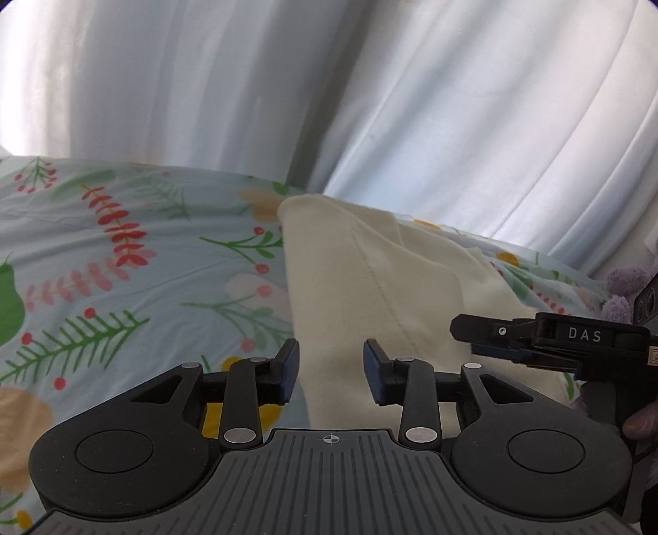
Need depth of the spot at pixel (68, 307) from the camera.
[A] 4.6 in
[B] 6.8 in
[B]
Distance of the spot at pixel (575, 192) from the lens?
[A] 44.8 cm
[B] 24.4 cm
[A]
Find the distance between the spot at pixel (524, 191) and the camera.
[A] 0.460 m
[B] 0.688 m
[A]
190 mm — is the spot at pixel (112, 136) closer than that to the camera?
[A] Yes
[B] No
[B]
